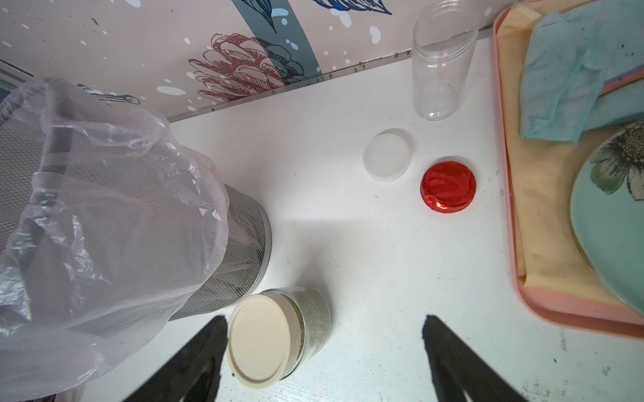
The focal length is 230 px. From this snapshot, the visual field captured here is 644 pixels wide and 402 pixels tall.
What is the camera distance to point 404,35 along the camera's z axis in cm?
38.0

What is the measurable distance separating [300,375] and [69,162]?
33.0 cm

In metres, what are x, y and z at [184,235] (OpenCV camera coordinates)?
(-0.126, 0.031, 0.206)

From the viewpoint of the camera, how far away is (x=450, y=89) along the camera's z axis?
0.897 ft

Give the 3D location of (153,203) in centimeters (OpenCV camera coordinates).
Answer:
(-14.0, 0.3, 18.6)

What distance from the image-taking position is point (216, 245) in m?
0.228

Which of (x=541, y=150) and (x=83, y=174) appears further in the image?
(x=541, y=150)

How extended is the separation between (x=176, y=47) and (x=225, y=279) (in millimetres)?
425

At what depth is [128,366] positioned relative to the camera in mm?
439

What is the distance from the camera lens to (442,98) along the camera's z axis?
28.7cm

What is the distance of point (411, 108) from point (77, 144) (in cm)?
37.4

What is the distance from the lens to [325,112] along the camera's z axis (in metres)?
0.409

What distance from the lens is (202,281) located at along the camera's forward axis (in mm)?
218

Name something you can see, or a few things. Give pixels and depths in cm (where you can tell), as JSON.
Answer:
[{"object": "blue cloth", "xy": [575, 70], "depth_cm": 26.0}, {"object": "pink tray", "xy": [508, 209], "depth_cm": 26.0}, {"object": "empty clear jar", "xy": [440, 63]}, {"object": "clear lid", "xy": [386, 153]}, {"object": "teal plate", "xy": [613, 223]}, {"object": "red lid", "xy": [448, 186], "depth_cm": 29.0}]

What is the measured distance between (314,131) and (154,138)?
26.7cm

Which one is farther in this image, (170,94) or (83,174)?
(170,94)

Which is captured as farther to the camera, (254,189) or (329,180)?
(254,189)

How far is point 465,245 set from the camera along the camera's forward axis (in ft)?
0.912
